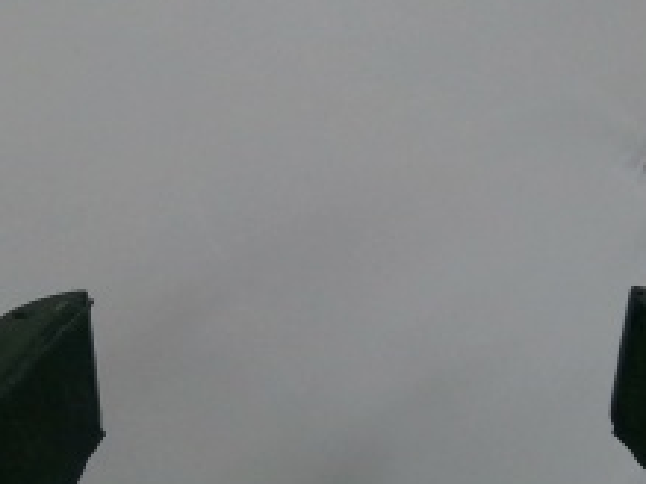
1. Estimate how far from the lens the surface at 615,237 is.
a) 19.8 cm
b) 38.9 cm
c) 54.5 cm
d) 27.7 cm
a)
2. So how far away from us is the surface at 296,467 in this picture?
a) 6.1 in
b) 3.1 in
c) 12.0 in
a)
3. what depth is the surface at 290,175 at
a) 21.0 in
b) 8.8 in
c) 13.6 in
b)
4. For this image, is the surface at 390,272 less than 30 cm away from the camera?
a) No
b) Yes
b)
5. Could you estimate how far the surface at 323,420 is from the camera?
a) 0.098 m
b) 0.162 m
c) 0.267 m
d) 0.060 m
b)
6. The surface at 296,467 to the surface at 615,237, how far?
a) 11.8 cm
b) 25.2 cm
a)
